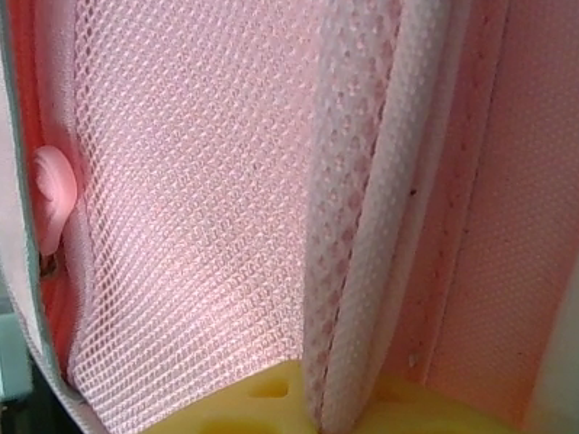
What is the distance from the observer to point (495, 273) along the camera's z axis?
0.267ft

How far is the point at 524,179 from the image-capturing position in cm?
7.5

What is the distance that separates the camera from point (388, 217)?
0.067 meters

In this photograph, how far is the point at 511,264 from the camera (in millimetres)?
80

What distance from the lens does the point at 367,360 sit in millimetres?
74

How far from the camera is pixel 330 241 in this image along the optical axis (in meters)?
0.070

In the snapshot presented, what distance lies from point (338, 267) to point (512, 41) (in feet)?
0.117

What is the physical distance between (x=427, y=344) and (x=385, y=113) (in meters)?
0.040

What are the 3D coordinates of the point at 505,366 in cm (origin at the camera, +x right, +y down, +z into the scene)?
(3.3, 2.3, 8.6)

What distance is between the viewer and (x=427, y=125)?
0.211ft

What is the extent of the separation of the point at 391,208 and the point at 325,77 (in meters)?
0.017

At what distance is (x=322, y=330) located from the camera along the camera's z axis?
2.90 inches

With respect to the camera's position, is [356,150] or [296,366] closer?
[356,150]

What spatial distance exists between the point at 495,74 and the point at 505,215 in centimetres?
2.0

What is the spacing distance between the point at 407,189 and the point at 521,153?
0.065ft

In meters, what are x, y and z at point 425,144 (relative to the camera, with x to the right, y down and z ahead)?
(0.016, -0.008, 0.065)

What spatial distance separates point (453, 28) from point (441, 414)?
0.048m

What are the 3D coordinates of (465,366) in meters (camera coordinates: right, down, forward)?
(0.027, 0.023, 0.087)

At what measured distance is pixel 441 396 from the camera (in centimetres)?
7.9

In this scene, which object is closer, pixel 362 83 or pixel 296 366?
pixel 362 83
